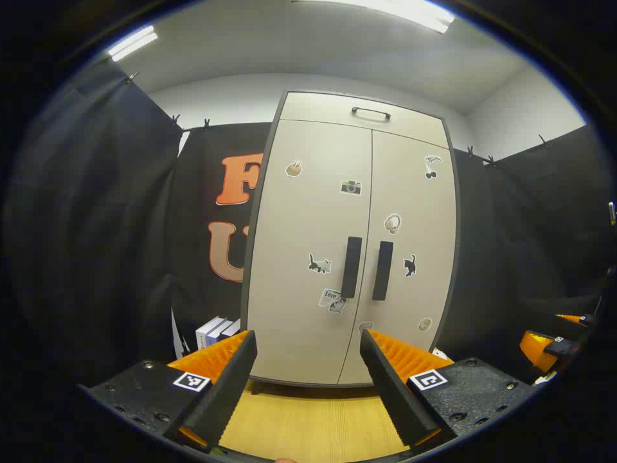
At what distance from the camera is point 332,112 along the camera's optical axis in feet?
1.67

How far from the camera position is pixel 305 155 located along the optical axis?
0.49 meters

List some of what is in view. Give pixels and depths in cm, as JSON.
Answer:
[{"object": "white wall", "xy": [221, 96], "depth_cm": 135.1}]

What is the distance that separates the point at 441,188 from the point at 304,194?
14.63 inches

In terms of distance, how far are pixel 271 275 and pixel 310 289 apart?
96 mm

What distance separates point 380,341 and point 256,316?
1.319 ft

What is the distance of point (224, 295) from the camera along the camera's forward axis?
0.98m

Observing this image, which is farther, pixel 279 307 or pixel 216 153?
pixel 216 153

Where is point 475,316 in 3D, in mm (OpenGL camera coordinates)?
(916, -523, -756)

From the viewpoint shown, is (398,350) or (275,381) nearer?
(398,350)

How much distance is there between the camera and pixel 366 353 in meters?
0.12

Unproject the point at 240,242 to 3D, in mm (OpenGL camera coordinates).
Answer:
(-344, -64, -991)

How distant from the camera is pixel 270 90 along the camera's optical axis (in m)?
1.37

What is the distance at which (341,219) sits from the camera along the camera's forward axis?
0.47m

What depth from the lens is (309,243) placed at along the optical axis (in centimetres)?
46.3

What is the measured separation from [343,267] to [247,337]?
344 millimetres

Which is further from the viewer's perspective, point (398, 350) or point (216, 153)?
point (216, 153)

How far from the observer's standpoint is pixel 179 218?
0.98 meters
